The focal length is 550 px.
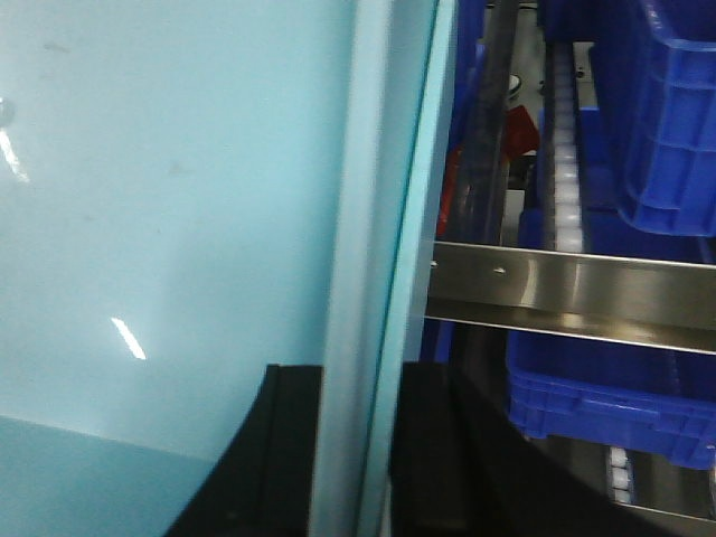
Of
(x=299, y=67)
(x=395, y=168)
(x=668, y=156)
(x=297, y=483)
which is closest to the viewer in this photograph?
(x=297, y=483)

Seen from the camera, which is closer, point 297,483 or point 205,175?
point 297,483

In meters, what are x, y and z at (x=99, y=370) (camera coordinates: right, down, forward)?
(-0.090, 0.042, 0.194)

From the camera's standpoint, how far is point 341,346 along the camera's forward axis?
0.097 metres

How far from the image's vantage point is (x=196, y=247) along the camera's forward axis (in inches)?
7.28

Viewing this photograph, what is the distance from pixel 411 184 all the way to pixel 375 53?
3.1 centimetres

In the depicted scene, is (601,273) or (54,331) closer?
(54,331)

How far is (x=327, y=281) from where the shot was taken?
172 millimetres

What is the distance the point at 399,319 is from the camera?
104 mm

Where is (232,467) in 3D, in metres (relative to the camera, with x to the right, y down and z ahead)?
(-0.018, 0.032, 0.081)

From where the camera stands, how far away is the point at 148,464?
18.9 centimetres

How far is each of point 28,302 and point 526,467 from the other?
0.187m

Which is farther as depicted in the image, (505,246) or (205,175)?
(505,246)

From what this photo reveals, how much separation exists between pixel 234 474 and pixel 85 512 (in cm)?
14.0

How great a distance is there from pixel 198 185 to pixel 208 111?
0.081 ft

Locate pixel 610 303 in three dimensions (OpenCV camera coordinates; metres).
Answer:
(0.220, 0.046, 0.481)

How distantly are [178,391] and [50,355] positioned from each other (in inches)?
2.08

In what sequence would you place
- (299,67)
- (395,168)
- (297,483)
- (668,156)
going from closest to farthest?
1. (297,483)
2. (395,168)
3. (299,67)
4. (668,156)

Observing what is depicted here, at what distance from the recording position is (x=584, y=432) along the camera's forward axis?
85.4cm

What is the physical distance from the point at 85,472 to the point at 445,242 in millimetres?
341

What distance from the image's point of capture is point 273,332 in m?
0.180

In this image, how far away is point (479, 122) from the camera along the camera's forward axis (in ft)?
1.883

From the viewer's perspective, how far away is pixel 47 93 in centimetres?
19.1
